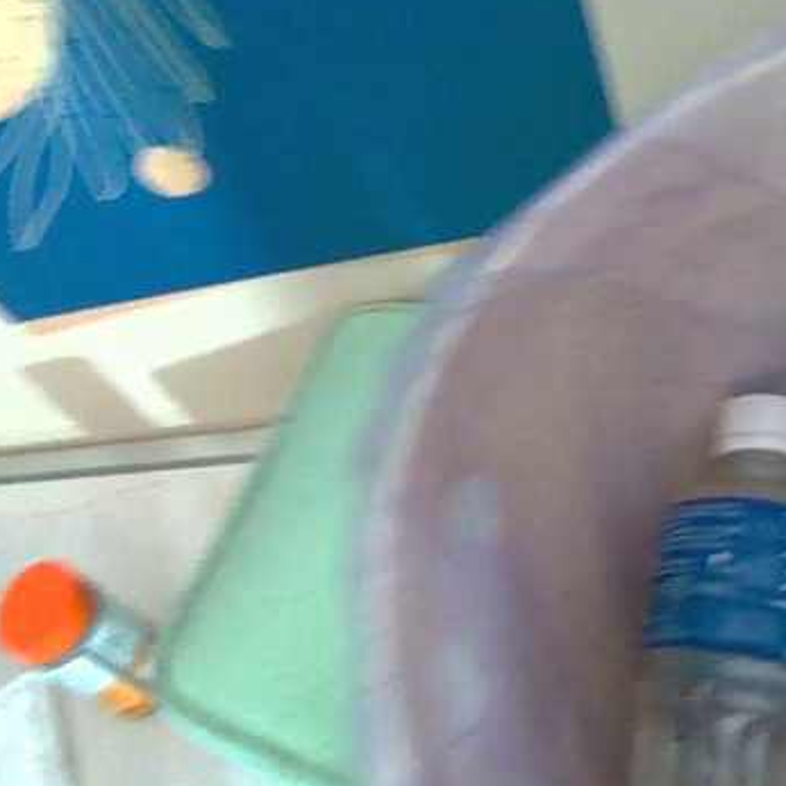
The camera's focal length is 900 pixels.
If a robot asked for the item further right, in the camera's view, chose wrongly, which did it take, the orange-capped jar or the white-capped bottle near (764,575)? The orange-capped jar.
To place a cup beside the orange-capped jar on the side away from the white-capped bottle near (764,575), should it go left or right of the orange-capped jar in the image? Left.
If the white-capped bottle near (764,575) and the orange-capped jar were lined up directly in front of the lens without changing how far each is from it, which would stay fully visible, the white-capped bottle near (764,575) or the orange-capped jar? The white-capped bottle.
